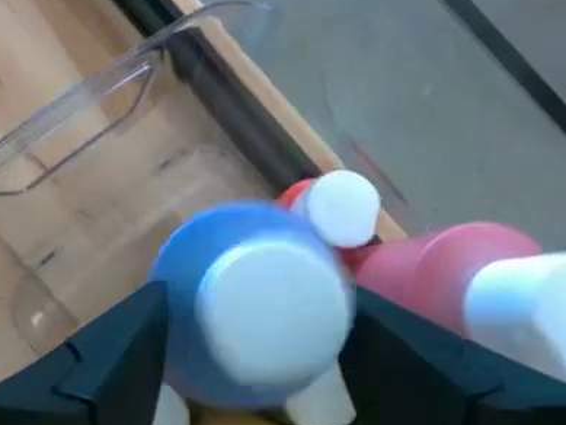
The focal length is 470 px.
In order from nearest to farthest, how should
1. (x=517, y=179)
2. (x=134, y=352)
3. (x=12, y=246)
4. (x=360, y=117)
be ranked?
(x=134, y=352) < (x=12, y=246) < (x=360, y=117) < (x=517, y=179)

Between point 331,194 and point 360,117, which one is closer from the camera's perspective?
point 331,194

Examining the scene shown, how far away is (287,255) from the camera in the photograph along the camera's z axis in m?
0.09

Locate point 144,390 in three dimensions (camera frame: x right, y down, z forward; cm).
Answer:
(-2.4, 3.1, 7.9)

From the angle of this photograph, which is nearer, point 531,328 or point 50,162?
point 531,328

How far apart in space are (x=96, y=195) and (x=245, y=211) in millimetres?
154

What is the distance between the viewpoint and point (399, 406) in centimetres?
8.3

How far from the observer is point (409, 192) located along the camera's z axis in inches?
49.73

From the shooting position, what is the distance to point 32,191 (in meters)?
0.23

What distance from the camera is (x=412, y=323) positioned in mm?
87

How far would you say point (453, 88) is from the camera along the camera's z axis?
1.36m

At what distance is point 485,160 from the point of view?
1.35 m

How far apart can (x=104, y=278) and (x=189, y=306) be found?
0.509 ft

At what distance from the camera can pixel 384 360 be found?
3.46 inches

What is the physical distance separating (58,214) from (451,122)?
126.8cm

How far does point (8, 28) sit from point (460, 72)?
4.382 ft

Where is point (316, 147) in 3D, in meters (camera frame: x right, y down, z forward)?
(0.017, -0.034, 0.256)
